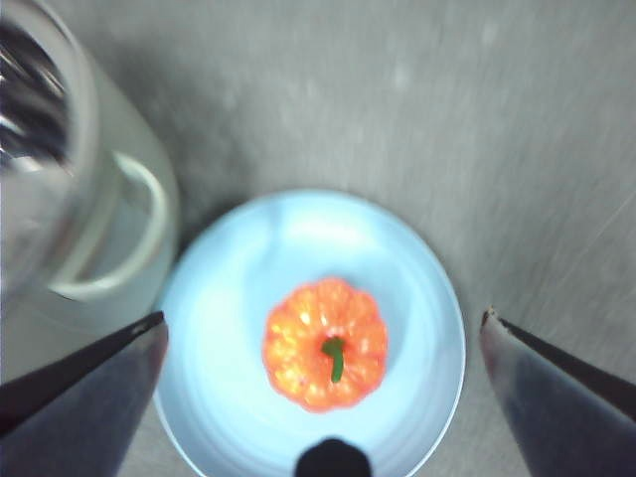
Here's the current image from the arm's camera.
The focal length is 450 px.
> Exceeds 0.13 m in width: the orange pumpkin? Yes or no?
No
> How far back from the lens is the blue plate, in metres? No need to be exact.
From where the picture was taken, the blue plate is about 0.29 m away.
